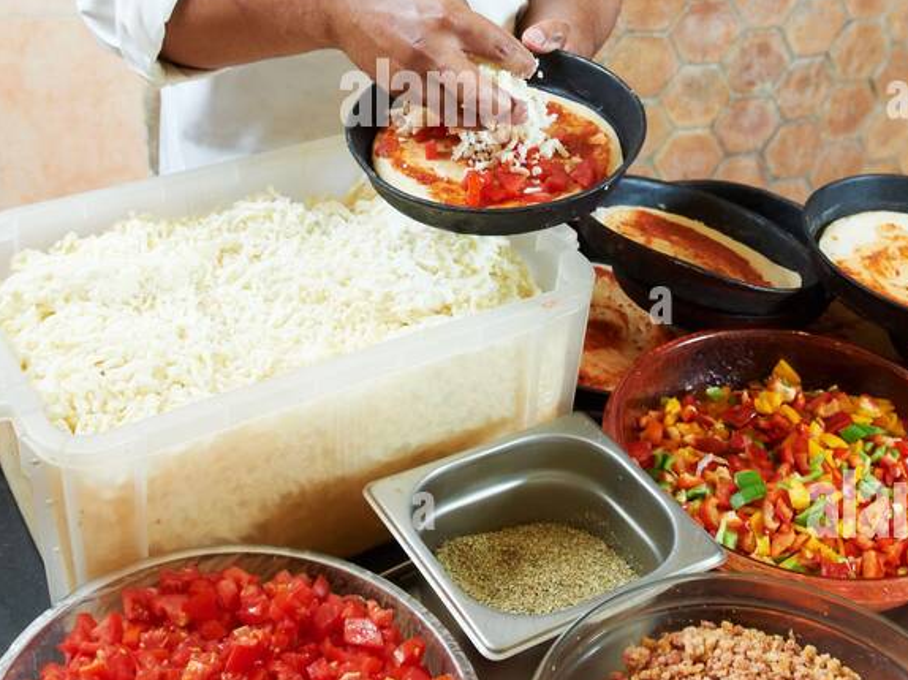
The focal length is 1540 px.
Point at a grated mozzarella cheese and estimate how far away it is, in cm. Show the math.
Location: (231, 299)
Edge pixels: (7, 334), (513, 250)
Size in the image = sqrt((513 - 7)^2 + (334 - 250)^2) = 513 px
Actual size: about 42.1 cm
Depth = focal length * actual size / size in the image = 1540 * 42.1 / 513 = 126.4 cm
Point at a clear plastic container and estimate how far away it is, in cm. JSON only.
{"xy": [258, 427], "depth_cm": 114.6}
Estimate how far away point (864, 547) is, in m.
1.222
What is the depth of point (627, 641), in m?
1.116
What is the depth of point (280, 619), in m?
1.075
